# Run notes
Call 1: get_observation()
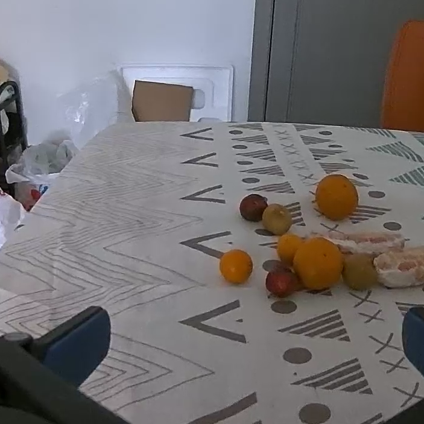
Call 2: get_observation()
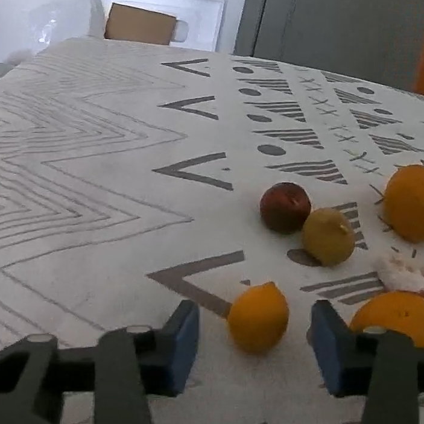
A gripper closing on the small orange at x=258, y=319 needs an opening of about 2.6 cm.
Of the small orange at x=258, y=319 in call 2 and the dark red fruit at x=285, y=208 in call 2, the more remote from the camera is the dark red fruit.
